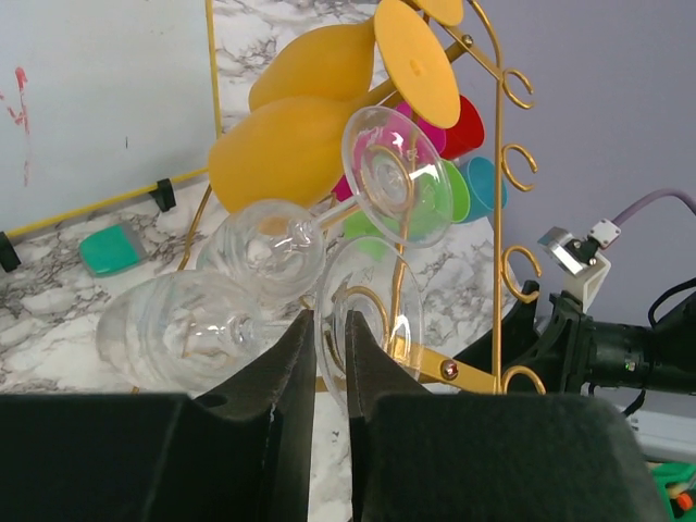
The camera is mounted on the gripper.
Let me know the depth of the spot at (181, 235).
Approximately 47.8 cm.
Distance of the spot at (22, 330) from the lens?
Approximately 37.1 cm.
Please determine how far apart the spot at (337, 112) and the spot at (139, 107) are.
Approximately 22.6 cm.
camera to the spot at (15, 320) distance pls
Approximately 37.0 cm.
